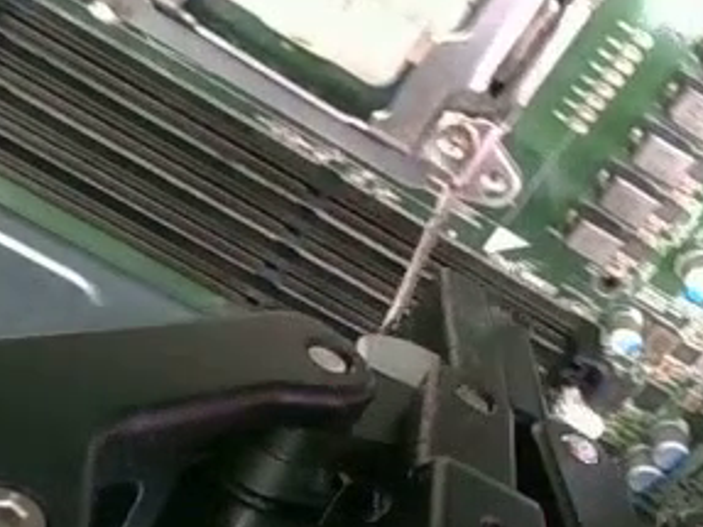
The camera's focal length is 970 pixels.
Prompt: Does the spot at (138, 13) fall at a range of less than 9 centimetres from the camera?
A) No
B) Yes
Response: A

Prompt: camera to the spot at (415, 515) distance pls
A) 3 centimetres
B) 5 centimetres
C) 9 centimetres
Response: C

Prompt: So how far is the spot at (138, 13) from the spot at (549, 273)?
A) 3 centimetres
B) 10 centimetres
C) 1 centimetre
D) 5 centimetres
Response: B

Prompt: distance camera the spot at (312, 150)
A) 20 centimetres
B) 43 centimetres
Response: A

Prompt: Give the depth of the spot at (549, 273) relative to the camera.
A) 35 centimetres
B) 20 centimetres
Response: B

Prompt: Please compare the spot at (447, 415) and the spot at (79, 408) and say which is nearer to the camera.
A) the spot at (447, 415)
B) the spot at (79, 408)
Response: B

Prompt: I want to know how far the spot at (415, 515) is from the spot at (312, 150).
A) 24 centimetres
B) 6 centimetres
C) 12 centimetres
Response: C

